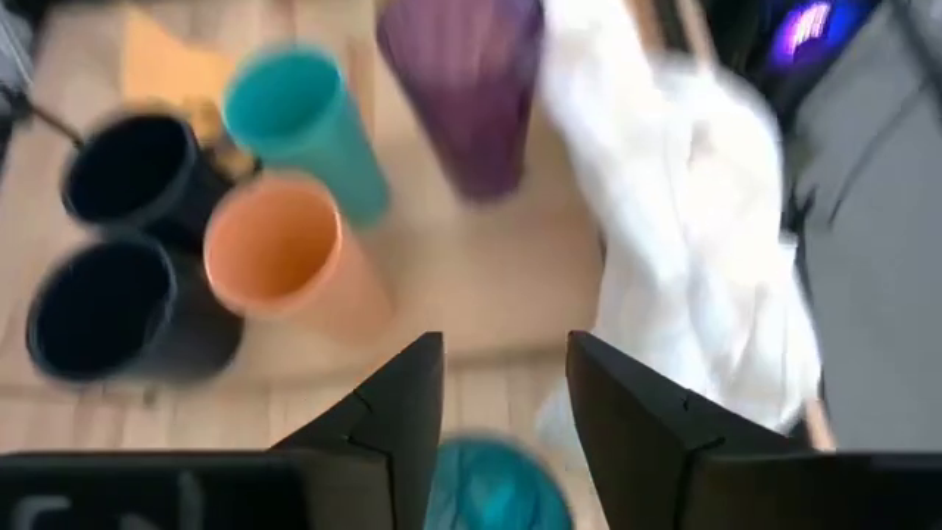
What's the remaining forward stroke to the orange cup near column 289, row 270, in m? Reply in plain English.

Along the tool axis, the orange cup near column 289, row 270 sits beyond the tool tip by 0.192 metres.

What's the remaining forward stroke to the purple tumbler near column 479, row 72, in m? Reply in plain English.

Along the tool axis, the purple tumbler near column 479, row 72 sits beyond the tool tip by 0.170 metres.

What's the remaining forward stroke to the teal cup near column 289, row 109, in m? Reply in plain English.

Along the tool axis, the teal cup near column 289, row 109 sits beyond the tool tip by 0.243 metres.

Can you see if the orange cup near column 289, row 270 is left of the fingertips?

Yep.

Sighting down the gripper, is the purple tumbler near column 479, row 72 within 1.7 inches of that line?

Nope.

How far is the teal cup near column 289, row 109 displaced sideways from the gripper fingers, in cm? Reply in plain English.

The side-to-side move that centers the gripper on the teal cup near column 289, row 109 is 13.3 centimetres left.

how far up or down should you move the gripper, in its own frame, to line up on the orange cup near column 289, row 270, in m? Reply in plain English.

The gripper's vertical error to the orange cup near column 289, row 270, expressed in its own frame, is 0.054 metres down.

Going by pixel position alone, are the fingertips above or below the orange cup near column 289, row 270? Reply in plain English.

In the photo, the fingertips are below the orange cup near column 289, row 270.

